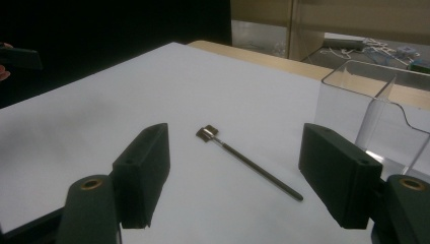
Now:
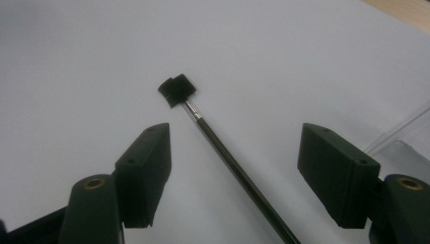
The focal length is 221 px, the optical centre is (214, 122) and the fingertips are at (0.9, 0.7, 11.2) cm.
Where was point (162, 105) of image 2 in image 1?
[199, 142]
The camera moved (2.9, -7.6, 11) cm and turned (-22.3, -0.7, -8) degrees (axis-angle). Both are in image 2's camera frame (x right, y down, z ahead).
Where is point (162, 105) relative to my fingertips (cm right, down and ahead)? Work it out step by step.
Same point in image 1: (199, 142)
Lens distortion: small
Without the rotation = (199, 142) rotated by (22.3, 0.7, 8) degrees = (205, 52)
Shift in y = 52 - 105 = -53 px
Pixels from centre = 52 - 122 = -70 px
Depth = (focal length · move down - pixels from centre · move ahead) / shift = (221 · (-7.6) - (-70) · 11) / (-53) = (-1679.6 - (-770)) / (-53) = -909.6 / (-53) = 17.2 cm
Right of the camera = (x - centre x) · depth / focal length = (162 - 214) · 17.2 / 221 = -4.0 cm
Down from the camera = (y - centre y) · depth / focal length = (105 - 122) · 17.2 / 221 = -1.3 cm
From the fingertips = (right, down, depth) - fingertips = (-4.0, -1.3, 17.2) - (0.9, 0.7, 11.2) = (-4.9, -2.0, 6.0) cm
Between the fingers? no
